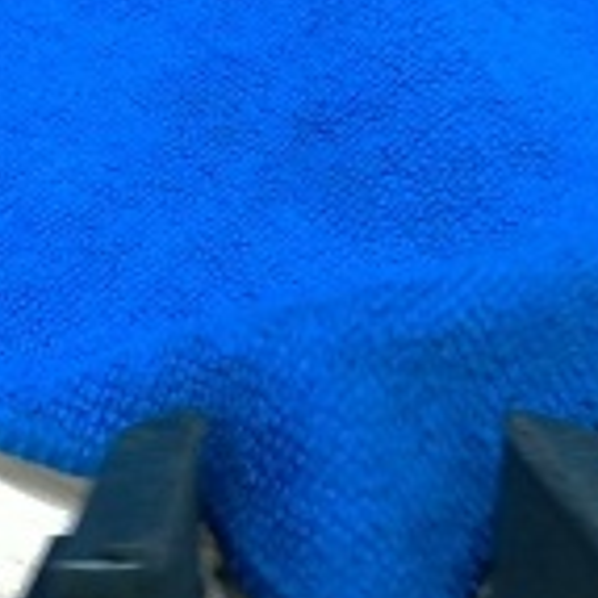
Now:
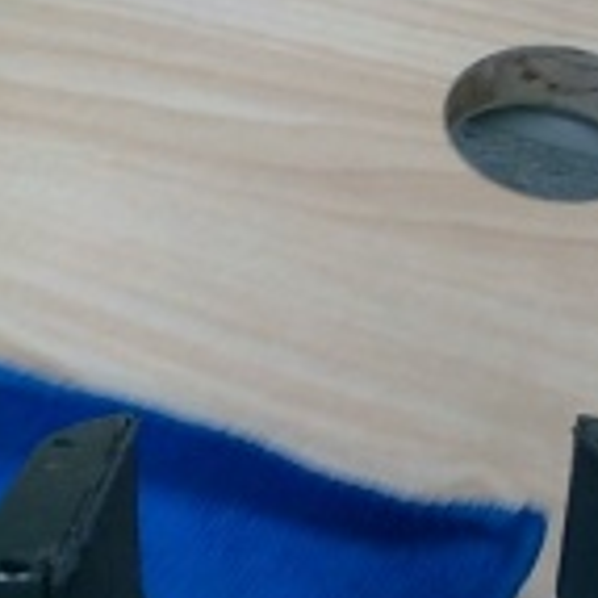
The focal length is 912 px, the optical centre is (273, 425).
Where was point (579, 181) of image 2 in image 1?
out of view
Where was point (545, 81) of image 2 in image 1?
out of view
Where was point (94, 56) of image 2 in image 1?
out of view
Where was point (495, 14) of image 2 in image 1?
out of view
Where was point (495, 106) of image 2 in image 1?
out of view
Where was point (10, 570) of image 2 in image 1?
on the gripper
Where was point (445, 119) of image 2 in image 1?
out of view
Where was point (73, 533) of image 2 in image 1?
on the gripper
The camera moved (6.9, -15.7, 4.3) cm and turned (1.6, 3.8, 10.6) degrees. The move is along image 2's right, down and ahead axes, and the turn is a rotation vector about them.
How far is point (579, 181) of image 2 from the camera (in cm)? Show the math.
Same point in image 1: out of view, so can't triangulate
Depth ≈ 19.5 cm
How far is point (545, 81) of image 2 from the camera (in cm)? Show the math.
Same point in image 1: out of view, so can't triangulate
Depth ≈ 21.5 cm
